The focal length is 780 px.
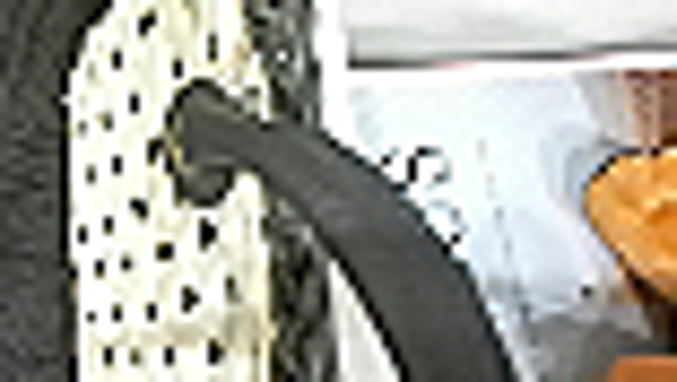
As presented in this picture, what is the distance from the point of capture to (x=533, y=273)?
301 mm

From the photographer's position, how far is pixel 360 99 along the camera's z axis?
280 millimetres

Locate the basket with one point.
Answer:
(177,299)

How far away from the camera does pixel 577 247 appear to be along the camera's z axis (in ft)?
1.015

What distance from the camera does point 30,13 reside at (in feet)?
1.029

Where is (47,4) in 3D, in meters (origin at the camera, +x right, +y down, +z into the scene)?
(-0.122, -0.078, 0.317)

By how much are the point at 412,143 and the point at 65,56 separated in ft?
0.496

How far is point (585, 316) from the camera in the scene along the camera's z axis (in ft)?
1.004

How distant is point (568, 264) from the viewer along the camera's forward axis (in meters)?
0.307

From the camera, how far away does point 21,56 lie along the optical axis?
312 millimetres

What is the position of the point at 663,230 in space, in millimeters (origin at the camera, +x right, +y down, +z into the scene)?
(120, 14, 298)

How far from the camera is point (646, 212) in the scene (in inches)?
11.82
